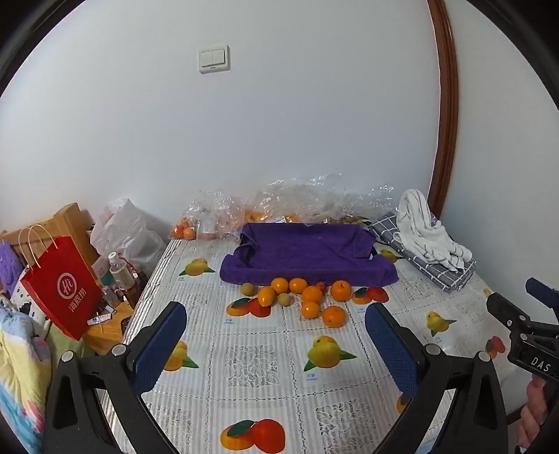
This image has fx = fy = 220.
Guess how far point [318, 140] is from the lens. Round it.
Answer: ~59 centimeters.
Looking at this photo, what's the depth of point [412, 203]? Round it.
Answer: ~52 centimeters.
Any idea how far point [252, 330] is from point [261, 238]? Round it.
Answer: ~29 centimeters.
For this image, is the camera closer to point [252, 330] or not, when compared with point [387, 138]?
Answer: Yes.
